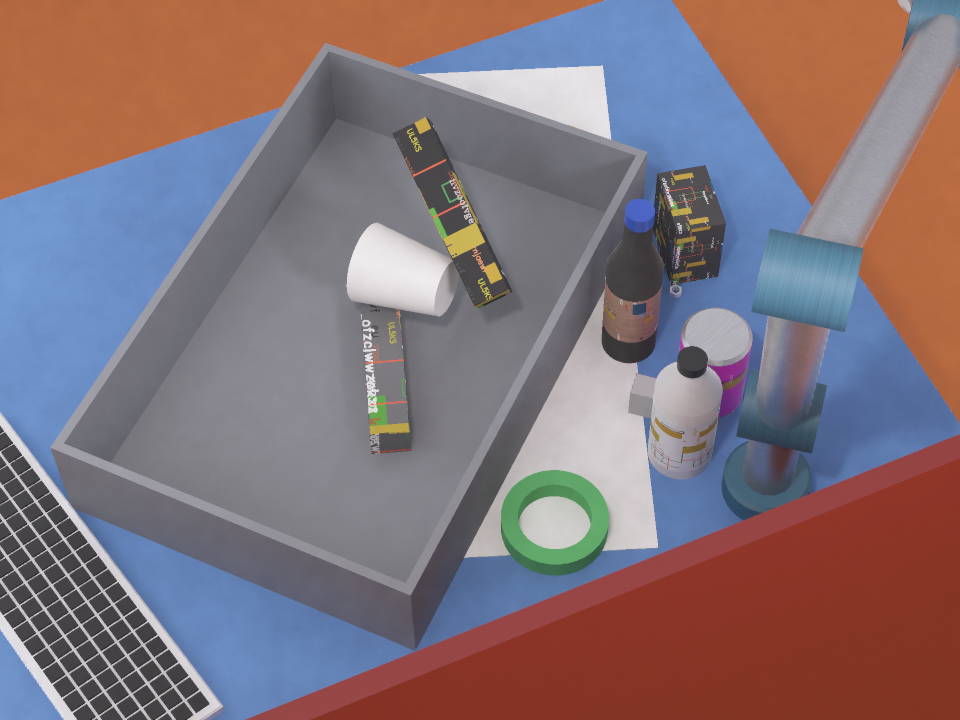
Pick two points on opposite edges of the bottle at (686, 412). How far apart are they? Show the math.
Physical size: about 6.5 cm
Edge pixels: (652, 407), (717, 417)
Size in pixels = sqrt((717 - 652)^2 + (417 - 407)^2) = 66 px
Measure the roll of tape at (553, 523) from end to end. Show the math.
Physical size: about 11.0 cm
Edge pixels: (501, 523), (608, 523)
Size in pixels = 608 - 501 = 107 px
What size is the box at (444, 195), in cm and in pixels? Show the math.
Physical size: about 20.5 cm
Edge pixels: (411, 125), (494, 300)
Size in pixels = sqrt((494 - 411)^2 + (300 - 125)^2) = 194 px
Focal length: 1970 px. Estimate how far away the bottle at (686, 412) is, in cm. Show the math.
Distance = focal length * physical size / size in pixels = 1970 * 6.5 / 66 = 194.0 cm
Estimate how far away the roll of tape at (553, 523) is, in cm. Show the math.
Distance = focal length * physical size / size in pixels = 1970 * 11.0 / 107 = 202.5 cm
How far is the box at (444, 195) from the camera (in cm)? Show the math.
Distance = focal length * physical size / size in pixels = 1970 * 20.5 / 194 = 208.2 cm
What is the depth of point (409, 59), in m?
3.271
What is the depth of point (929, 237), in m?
3.051
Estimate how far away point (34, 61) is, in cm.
327.9
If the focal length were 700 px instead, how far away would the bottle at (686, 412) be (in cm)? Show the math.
Distance = focal length * physical size / size in pixels = 700 * 6.5 / 66 = 68.9 cm
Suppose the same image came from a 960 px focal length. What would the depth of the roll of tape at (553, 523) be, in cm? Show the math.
Distance = focal length * physical size / size in pixels = 960 * 11.0 / 107 = 98.7 cm
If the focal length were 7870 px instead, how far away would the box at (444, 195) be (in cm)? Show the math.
Distance = focal length * physical size / size in pixels = 7870 * 20.5 / 194 = 831.6 cm
